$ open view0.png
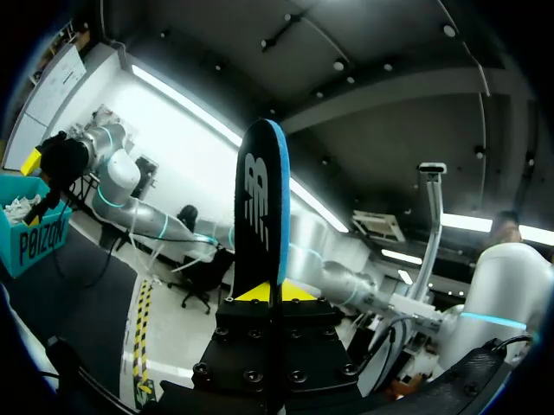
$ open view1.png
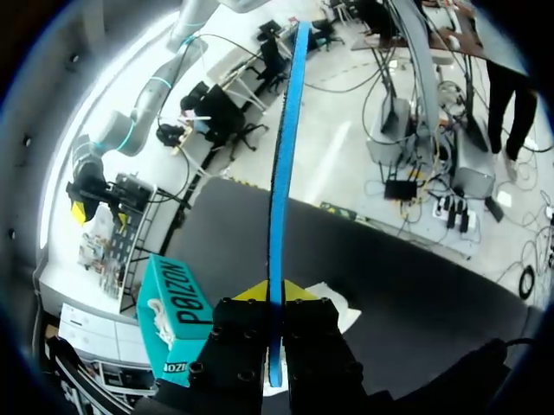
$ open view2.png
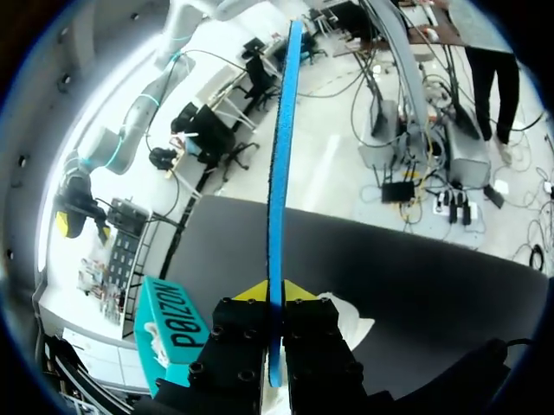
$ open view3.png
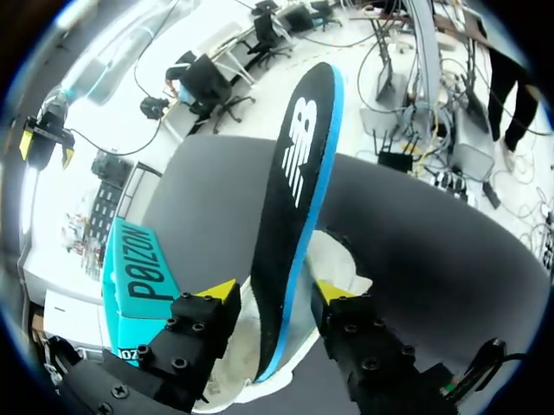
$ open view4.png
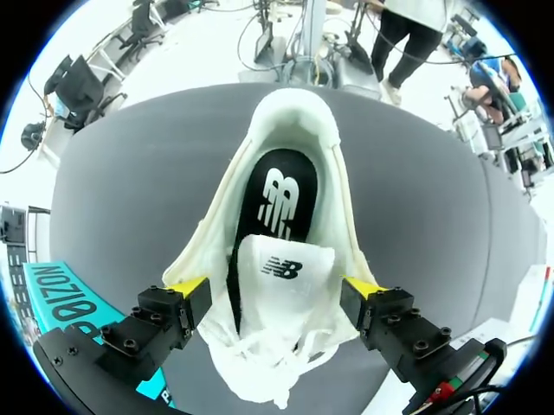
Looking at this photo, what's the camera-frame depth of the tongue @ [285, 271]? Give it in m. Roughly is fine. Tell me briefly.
Roughly 0.1 meters from the viewpoint.

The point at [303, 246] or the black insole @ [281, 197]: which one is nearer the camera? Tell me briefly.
The point at [303, 246] is closest.

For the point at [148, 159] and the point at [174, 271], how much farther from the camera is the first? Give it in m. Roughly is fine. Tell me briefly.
Looks like 0.1 meters.

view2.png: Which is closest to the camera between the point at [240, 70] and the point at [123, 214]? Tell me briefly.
The point at [123, 214] sits closer.

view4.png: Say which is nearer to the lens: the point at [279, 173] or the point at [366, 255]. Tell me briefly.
The point at [279, 173] is closer to the camera.

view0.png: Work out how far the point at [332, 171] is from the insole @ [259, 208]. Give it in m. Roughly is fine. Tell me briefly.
That's roughly 3.9 meters.

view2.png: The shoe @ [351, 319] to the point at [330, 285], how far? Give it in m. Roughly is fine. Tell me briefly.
roughly 0.1 meters

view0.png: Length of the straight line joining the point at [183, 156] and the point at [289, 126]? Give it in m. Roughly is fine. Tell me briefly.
Close to 1.8 meters.

